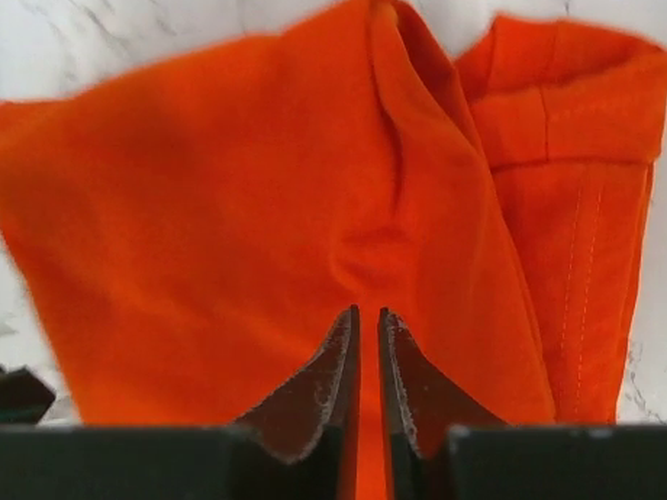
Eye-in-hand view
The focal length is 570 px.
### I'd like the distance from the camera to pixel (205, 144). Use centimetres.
Looks like 19.9 centimetres.

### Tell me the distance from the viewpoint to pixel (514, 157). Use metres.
That's 0.195 metres.

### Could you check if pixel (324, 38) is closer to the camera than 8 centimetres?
no

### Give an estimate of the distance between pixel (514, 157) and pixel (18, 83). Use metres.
Looks like 0.223 metres.

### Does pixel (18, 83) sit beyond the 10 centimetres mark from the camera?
yes

